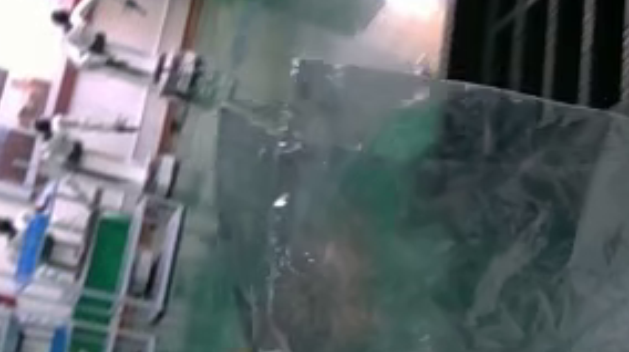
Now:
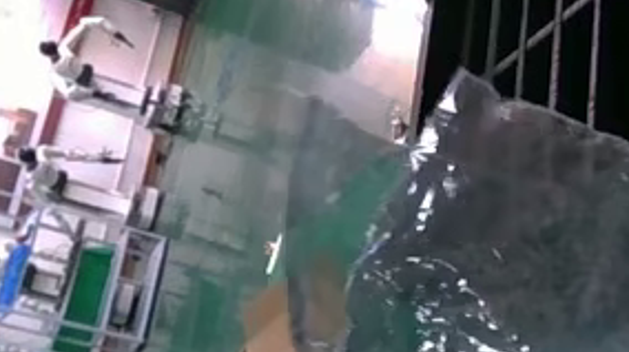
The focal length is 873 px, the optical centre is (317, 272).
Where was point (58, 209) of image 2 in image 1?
[75, 179]
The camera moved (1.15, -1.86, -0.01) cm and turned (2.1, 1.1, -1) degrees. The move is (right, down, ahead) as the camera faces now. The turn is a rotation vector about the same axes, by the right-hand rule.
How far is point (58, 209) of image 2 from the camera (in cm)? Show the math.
In image 1: (75, 179)
Lens distortion: small
Without the rotation = (75, 179) rotated by (-2.1, -1.1, 1) degrees = (59, 206)
Disparity in y = 206 - 209 = -3 px, too small to triangulate
Estimated depth ≈ 678.9 cm
